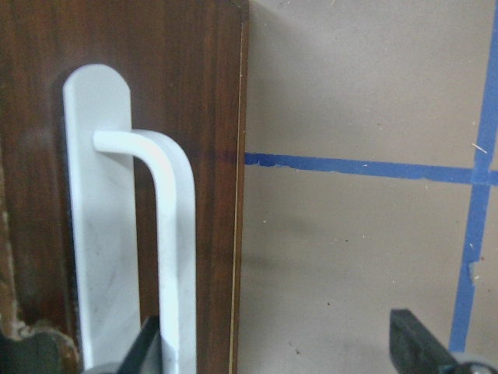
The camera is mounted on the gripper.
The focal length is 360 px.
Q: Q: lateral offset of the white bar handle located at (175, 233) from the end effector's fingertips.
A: left: 37 mm
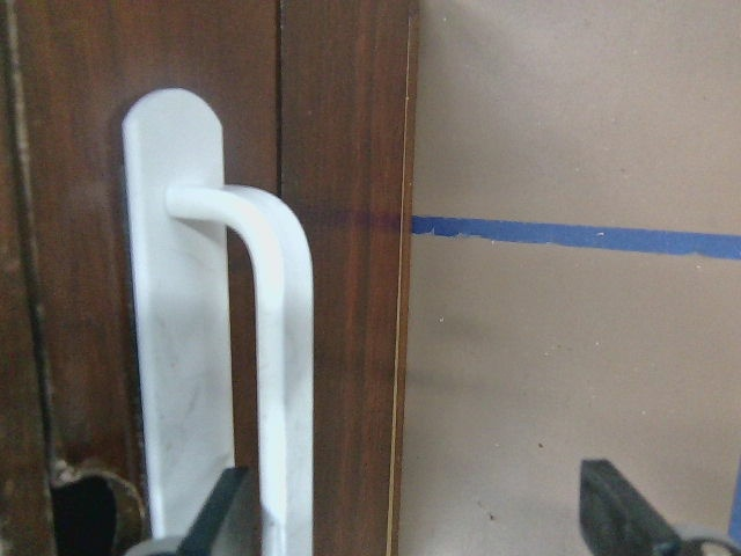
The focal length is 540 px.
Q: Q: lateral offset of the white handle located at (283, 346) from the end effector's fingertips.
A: left: 32 mm
